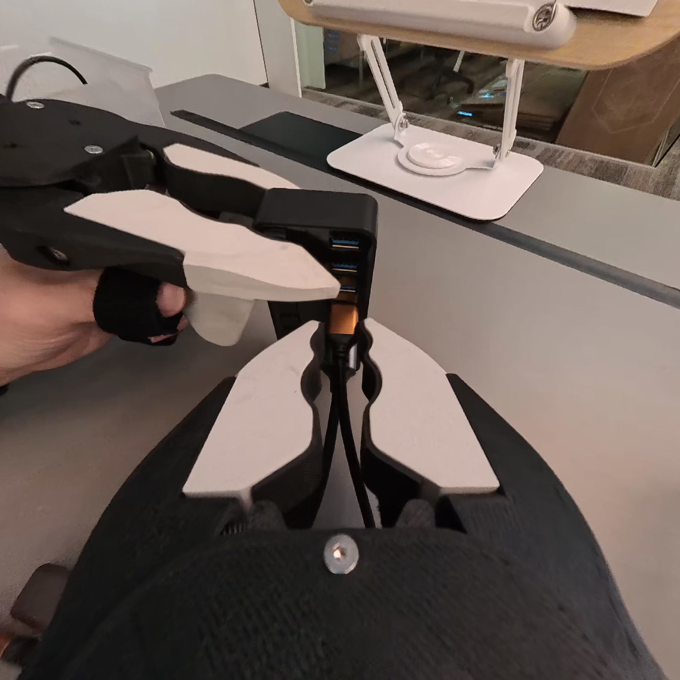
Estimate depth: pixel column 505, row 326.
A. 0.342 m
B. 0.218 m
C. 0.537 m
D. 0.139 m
B.
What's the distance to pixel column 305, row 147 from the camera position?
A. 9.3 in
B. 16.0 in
B.
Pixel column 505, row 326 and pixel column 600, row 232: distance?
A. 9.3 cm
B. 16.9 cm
B.
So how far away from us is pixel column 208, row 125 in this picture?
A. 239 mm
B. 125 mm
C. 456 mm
C.
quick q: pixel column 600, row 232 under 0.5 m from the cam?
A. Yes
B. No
A.
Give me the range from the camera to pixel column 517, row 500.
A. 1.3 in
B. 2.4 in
B.
